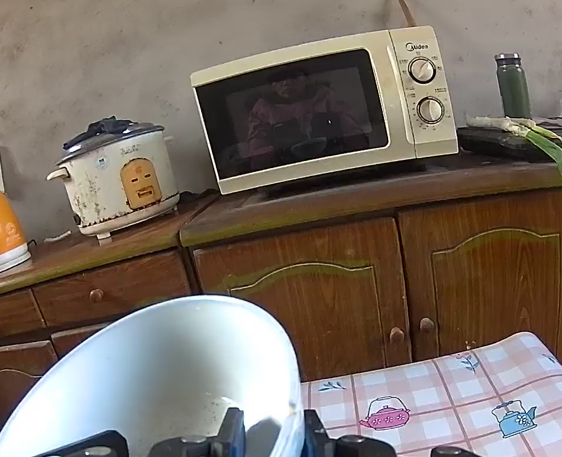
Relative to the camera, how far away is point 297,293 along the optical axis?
0.789 m

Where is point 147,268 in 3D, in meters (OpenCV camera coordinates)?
(-0.255, 0.072, 0.815)

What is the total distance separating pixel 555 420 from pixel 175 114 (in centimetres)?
115.6

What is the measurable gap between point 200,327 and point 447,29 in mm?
1219

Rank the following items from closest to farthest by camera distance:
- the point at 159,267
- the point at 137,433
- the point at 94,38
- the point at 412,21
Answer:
the point at 137,433
the point at 159,267
the point at 412,21
the point at 94,38

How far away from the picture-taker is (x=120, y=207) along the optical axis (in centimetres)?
94.1

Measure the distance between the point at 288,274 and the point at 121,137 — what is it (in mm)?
489

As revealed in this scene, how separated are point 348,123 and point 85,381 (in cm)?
70.7

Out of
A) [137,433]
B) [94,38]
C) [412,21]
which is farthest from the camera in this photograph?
[94,38]

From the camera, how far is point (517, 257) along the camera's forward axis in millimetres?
728

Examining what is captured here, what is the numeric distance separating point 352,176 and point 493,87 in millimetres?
608

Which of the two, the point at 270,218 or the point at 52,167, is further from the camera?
the point at 52,167

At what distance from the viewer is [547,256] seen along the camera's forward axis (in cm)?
71.9

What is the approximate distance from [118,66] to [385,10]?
77.2 centimetres

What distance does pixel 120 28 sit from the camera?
1170 millimetres

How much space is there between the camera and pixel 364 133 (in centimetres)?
78.6

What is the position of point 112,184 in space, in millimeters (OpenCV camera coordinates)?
(-369, -107, 928)

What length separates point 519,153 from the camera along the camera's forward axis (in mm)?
739

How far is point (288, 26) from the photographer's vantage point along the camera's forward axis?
1136 millimetres

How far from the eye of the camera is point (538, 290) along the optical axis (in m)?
0.736

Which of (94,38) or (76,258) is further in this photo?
(94,38)

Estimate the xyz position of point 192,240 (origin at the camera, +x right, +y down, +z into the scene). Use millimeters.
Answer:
(-158, 19, 782)

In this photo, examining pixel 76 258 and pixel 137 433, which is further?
pixel 76 258
